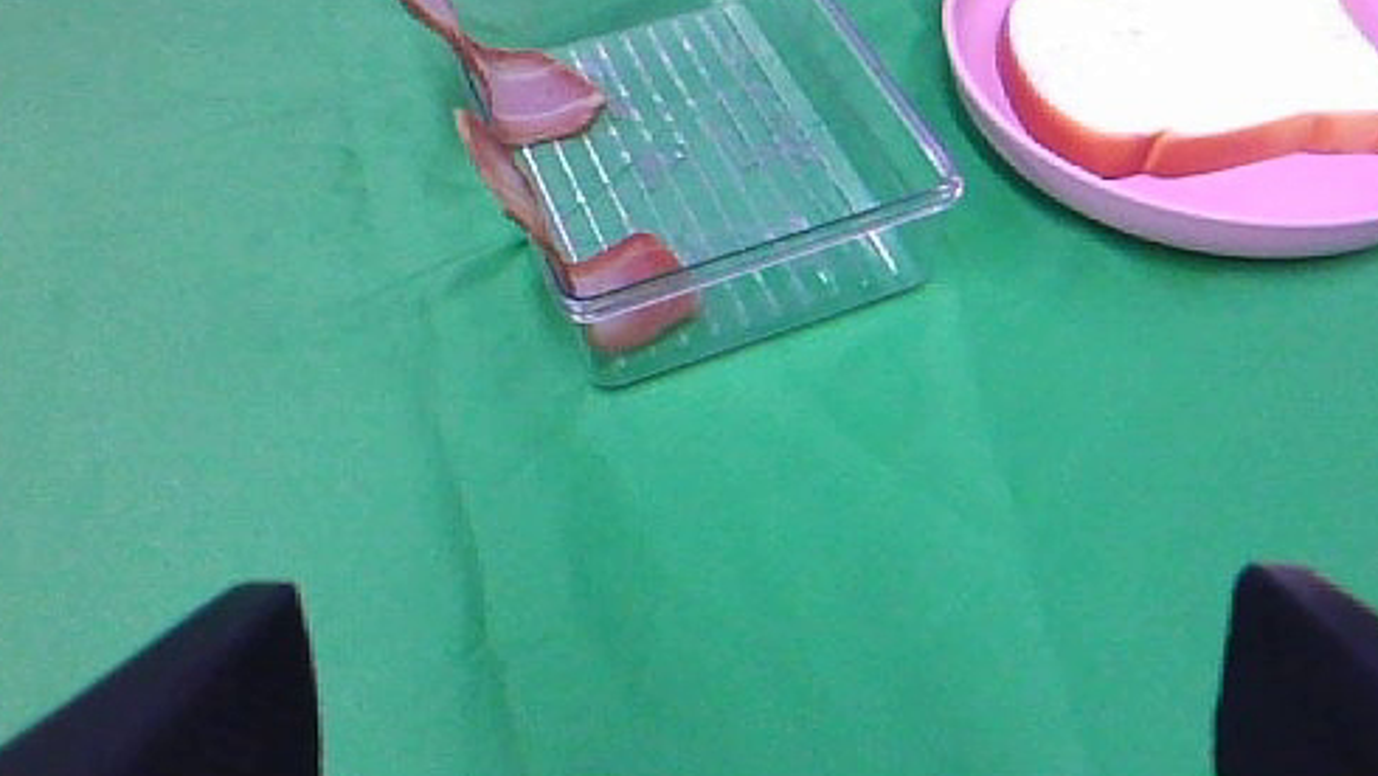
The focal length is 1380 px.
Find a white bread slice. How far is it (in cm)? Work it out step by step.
Pixel: (1182, 60)
Edge pixels: (1004, 79), (1367, 42)
Apparent span = sqrt((1367 - 1004)^2 + (79 - 42)^2) = 365 px
Actual span: about 13.0 cm
Depth = focal length * actual span / apparent span = 1380 * 13.0 / 365 = 49.2 cm
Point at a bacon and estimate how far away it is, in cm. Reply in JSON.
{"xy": [538, 99], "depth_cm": 53.0}
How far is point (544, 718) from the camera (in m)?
0.374
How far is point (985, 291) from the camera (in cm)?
47.0
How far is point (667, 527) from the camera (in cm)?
41.2
